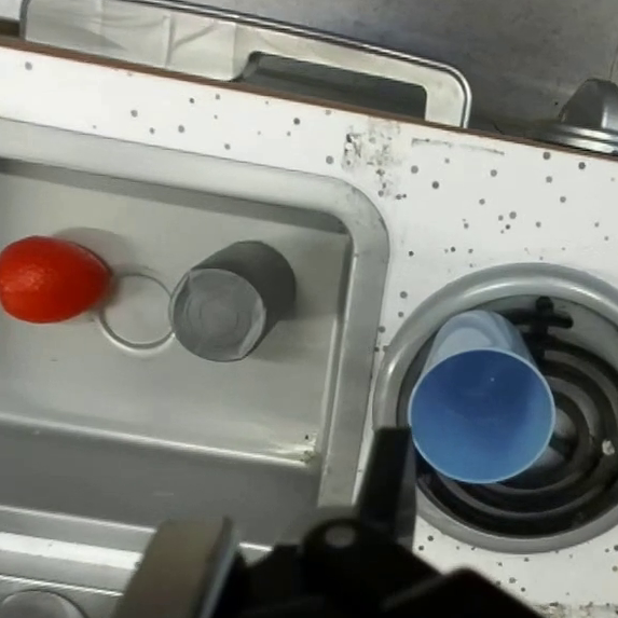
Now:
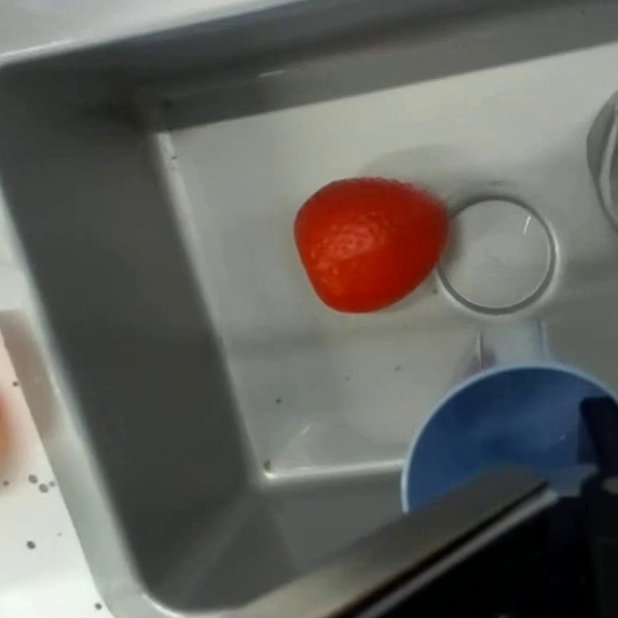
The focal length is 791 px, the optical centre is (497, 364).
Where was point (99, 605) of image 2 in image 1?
out of view
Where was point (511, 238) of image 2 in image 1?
[153, 303]
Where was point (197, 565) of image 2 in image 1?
out of view
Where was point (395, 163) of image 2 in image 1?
[86, 235]
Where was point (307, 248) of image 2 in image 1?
[0, 276]
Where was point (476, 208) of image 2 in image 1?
[133, 278]
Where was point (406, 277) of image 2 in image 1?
[66, 309]
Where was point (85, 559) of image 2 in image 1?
out of view
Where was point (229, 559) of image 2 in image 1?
out of view
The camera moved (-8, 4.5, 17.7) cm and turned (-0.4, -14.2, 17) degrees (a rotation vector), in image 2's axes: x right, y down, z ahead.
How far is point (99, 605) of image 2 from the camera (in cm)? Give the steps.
Match in image 1: out of view, so can't triangulate
Depth by eye ≈ 24.1 cm
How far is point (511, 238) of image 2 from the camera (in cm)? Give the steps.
Match in image 1: (153, 303)
Lens distortion: small
Corrected for the turn = (153, 303) rotated by (0.4, 14.2, -17) degrees = (362, 370)
Shift in x = 362 - 511 = -149 px
Pixels from centre = 362 - 497 = -135 px
Depth = (focal length × move right - pixels from centre × move ahead) / shift = (791 × (-8) - (-135) × 17.7) / (-149) = (-6328 - (-2389.5)) / (-149) = -3938.5 / (-149) = 26.4 cm
